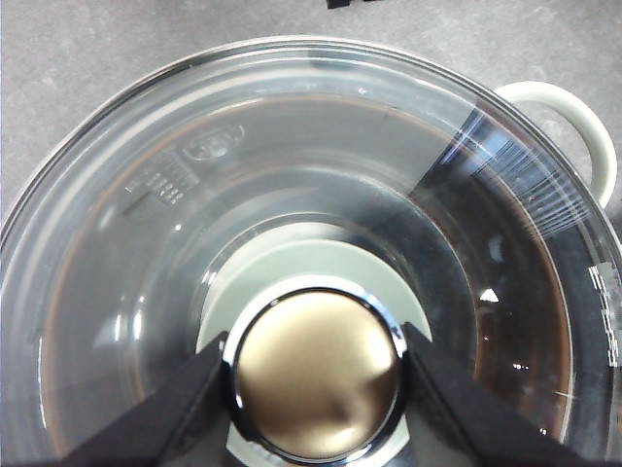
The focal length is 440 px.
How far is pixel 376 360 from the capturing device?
0.100 metres

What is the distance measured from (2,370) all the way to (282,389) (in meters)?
0.124

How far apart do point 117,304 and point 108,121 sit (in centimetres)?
8.4

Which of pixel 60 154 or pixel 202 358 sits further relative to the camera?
pixel 60 154

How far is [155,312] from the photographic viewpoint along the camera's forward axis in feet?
0.735

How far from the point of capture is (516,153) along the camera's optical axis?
0.181 meters

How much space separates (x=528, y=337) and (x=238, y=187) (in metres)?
0.155

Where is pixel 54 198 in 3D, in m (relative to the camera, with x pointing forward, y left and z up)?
(0.165, 0.100, 0.013)

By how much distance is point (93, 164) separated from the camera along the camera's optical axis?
16.8 centimetres

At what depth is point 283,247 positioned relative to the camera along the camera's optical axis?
128 mm

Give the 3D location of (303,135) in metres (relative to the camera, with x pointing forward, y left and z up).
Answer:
(0.205, 0.009, 0.045)

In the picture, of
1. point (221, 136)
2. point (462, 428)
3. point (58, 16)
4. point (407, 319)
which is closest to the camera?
point (462, 428)

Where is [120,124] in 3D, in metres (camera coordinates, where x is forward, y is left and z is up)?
(0.167, 0.076, 0.041)

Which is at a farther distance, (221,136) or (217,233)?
(217,233)

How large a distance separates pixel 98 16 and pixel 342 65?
0.806ft

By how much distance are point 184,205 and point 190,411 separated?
14.7 cm

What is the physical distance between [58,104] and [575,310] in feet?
1.128

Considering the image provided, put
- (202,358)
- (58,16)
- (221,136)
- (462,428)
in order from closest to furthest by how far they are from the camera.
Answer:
(462,428) < (202,358) < (221,136) < (58,16)

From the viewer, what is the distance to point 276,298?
103 millimetres

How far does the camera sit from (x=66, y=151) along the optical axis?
163 millimetres

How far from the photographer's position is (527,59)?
0.331m

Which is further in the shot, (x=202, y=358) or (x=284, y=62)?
(x=284, y=62)

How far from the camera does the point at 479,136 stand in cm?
18.3
